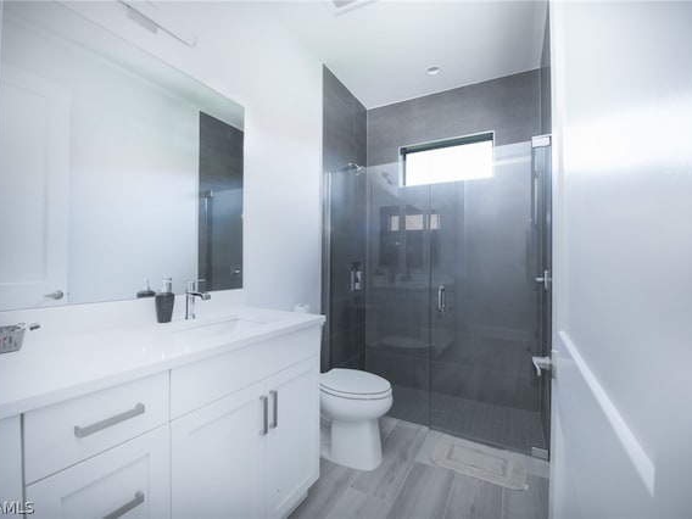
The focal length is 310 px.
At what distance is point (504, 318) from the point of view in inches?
94.0

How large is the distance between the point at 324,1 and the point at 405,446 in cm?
278

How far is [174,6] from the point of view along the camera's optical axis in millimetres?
1369

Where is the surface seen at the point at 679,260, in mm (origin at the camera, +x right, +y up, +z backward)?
(306, -1, -296)

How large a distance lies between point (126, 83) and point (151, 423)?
1.29 meters

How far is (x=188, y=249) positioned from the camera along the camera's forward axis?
4.88ft

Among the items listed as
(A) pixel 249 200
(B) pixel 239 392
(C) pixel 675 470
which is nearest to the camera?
(C) pixel 675 470

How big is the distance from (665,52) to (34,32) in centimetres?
158

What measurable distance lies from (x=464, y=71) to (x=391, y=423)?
2.78 meters

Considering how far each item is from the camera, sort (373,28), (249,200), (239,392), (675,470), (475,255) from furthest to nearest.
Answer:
(475,255)
(373,28)
(249,200)
(239,392)
(675,470)

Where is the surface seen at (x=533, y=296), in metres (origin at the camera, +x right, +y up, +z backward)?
(1.35, -0.27, -2.29)

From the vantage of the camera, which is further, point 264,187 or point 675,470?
point 264,187

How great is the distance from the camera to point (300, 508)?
1.46m

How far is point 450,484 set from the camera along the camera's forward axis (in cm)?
166

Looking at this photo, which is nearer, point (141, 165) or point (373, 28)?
point (141, 165)

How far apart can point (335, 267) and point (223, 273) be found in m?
1.04

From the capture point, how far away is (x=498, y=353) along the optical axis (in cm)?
241

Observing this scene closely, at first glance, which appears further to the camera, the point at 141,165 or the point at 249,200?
the point at 249,200

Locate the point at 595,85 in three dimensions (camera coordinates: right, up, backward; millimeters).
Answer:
(421, 294, -540)

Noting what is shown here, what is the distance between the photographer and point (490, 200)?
2.42 metres

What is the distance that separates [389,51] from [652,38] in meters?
2.31

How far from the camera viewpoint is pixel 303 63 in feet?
7.26

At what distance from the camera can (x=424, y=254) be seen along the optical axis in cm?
259
